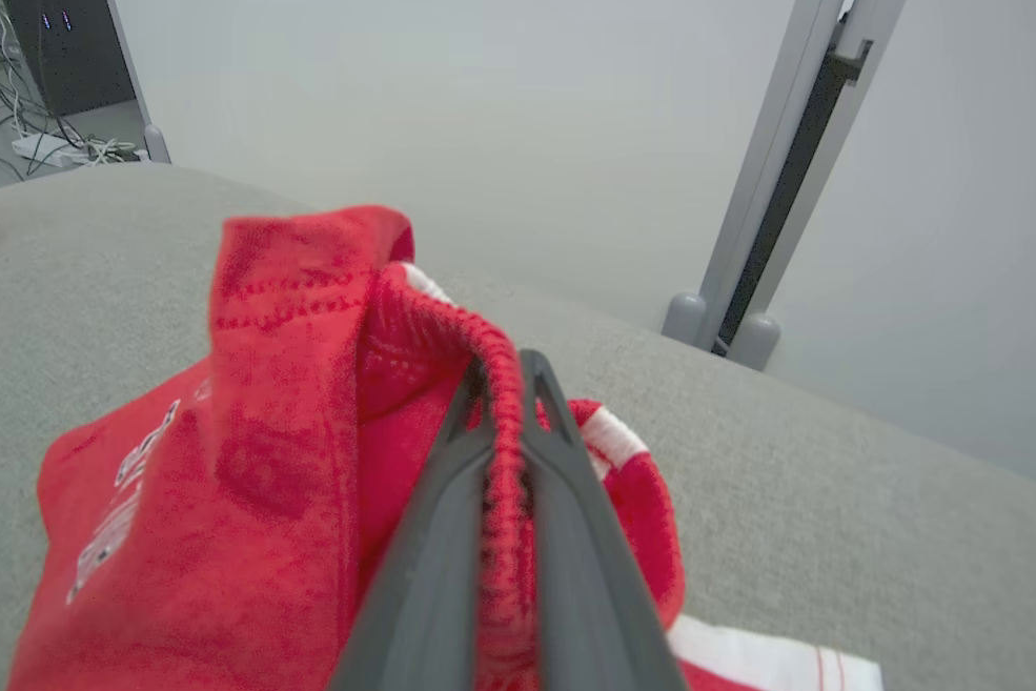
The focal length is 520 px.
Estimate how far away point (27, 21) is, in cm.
135.4
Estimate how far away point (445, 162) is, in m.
0.635
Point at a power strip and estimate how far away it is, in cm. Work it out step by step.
Position in the image: (41, 147)
Edges: (14, 140), (79, 158)
Apparent size = sqrt((79 - 14)^2 + (158 - 140)^2) = 67 px
True size ≈ 20.3 cm
Depth = focal length * true size / apparent size = 520 * 20.3 / 67 = 157.6 cm
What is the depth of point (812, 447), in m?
0.237
